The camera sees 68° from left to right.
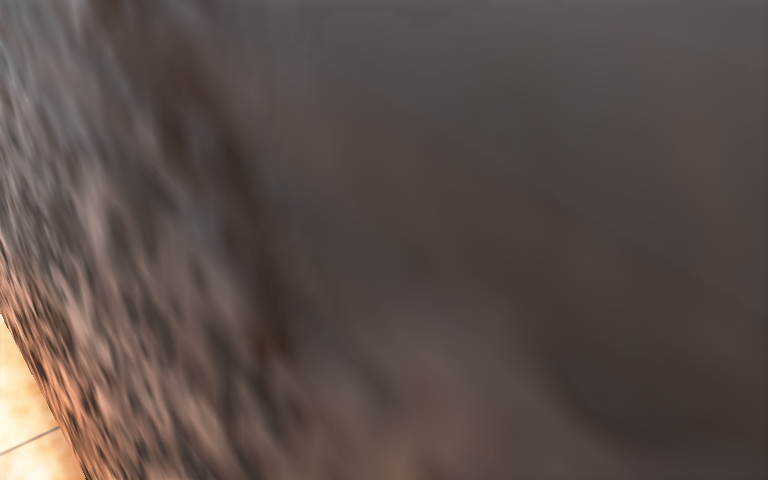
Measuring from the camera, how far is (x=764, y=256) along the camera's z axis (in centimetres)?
7.6

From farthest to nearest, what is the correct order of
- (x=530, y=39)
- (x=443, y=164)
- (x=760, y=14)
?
(x=443, y=164) > (x=530, y=39) > (x=760, y=14)

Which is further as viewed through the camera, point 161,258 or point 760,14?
point 161,258

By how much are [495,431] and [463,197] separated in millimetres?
54

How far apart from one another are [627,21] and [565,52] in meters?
0.01

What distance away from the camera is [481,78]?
10.0 cm

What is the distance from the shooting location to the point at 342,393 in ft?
0.56

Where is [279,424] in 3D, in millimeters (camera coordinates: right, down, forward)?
(-40, 70, 214)

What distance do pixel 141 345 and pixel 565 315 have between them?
11.35 inches

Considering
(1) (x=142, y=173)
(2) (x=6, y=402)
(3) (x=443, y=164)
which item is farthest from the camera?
(2) (x=6, y=402)

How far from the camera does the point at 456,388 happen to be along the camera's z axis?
0.13 meters

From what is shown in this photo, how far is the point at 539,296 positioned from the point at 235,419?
0.604 ft

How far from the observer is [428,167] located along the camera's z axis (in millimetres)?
117

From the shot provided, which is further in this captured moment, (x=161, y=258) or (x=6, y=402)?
(x=6, y=402)

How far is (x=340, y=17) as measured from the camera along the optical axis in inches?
4.82

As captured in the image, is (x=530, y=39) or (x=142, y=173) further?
(x=142, y=173)

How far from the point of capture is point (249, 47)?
0.499 ft

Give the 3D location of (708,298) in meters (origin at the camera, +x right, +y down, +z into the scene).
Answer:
(0.048, 0.009, 0.083)

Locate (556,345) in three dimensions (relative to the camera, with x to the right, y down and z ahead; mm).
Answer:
(32, 20, 106)

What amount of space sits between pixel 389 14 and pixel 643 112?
54mm

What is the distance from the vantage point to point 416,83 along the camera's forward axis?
11.2cm

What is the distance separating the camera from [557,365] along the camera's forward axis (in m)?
0.11

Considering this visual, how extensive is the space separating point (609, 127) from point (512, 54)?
0.068ft
